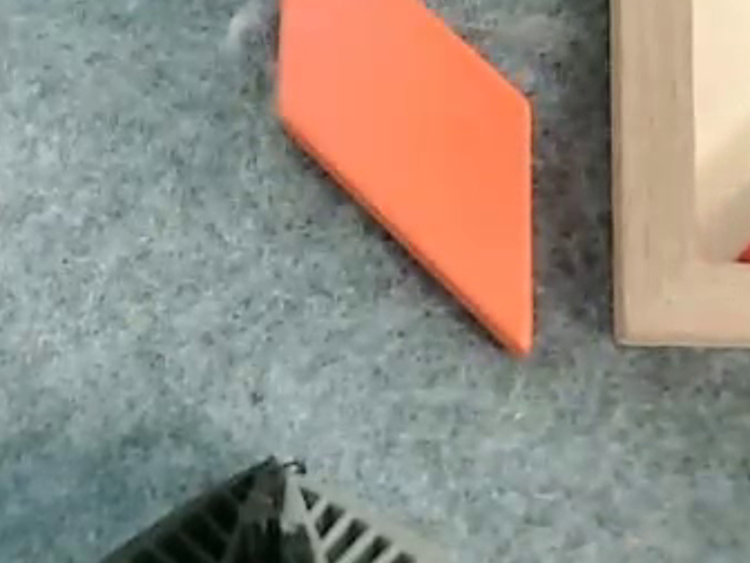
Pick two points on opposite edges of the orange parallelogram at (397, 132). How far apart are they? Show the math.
True span ≈ 2.6 cm
Endpoints: (344, 187), (477, 51)
Apparent span = √((477 − 344)² + (187 − 51)²) = 190 px
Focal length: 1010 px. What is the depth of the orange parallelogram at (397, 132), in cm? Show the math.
Depth = focal length × true span / apparent span = 1010 × 2.6 / 190 = 13.8 cm
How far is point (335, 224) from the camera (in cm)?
14.5
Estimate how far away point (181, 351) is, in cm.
14.6
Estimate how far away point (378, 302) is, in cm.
14.2
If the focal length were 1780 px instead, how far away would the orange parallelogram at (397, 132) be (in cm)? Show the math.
Depth = focal length × true span / apparent span = 1780 × 2.6 / 190 = 24.4 cm
